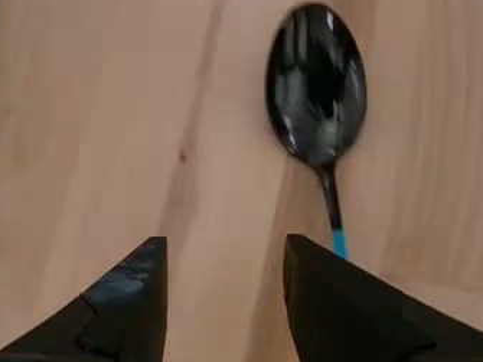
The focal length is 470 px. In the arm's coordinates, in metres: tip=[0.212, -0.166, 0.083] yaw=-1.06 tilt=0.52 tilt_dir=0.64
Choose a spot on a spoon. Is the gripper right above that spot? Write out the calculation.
Spoon: at (319, 95)
Where the gripper would land: (216, 258)
Error right in the picture ≈ 0.043 m
Error up in the picture ≈ 0.064 m
Picture right, in the arm's axes = (cos(yaw), sin(yaw)) = (cos(-1.06), sin(-1.06)) = (0.489, -0.872)
Picture up, in the arm's axes = (-sin(yaw), cos(yaw)) = (0.872, 0.489)
Move = error right × picture right + error up × picture up = 0.043 × (0.489, -0.872) + 0.064 × (0.872, 0.489) = (0.077, -0.006) m
New position = tip + move = (0.212, -0.166) + (0.077, -0.006) = (0.289, -0.172) m
Length of the move = √(0.077² + (-0.006)²) = 0.077 m
Lined up (within 0.02 m)? 0.077 ≥ 0.02, so no
